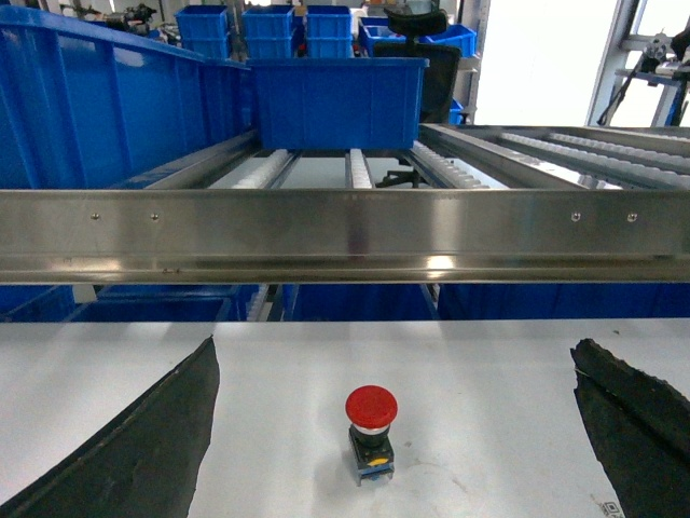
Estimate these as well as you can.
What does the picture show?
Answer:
A small red-topped object stands on a white surface between two dark gripper fingers, with a metal frame and blue bins behind it.
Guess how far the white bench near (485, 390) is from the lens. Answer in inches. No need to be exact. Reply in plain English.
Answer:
From where the picture was taken, the white bench near (485, 390) is about 17in away.
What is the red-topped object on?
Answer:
It is on the white tabletop.
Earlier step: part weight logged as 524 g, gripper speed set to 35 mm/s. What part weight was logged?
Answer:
524 g
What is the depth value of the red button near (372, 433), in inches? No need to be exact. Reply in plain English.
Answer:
From where the picture was taken, the red button near (372, 433) is about 12in away.
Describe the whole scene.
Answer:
Two dark gripper fingers reach in from the lower corners over a white tabletop, where a small object with a round red top and a dark body stands. Behind it runs a metal conveyor-like frame with rails. Blue plastic bins and a dark office chair are visible further back.
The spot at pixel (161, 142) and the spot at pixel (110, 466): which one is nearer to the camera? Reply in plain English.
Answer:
In this photo, of the spot at pixel (161, 142) and the spot at pixel (110, 466), the one closer to the camera is the spot at pixel (110, 466).
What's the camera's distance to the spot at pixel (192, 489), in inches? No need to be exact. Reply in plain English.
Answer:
The camera is separated from the spot at pixel (192, 489) by 4in.
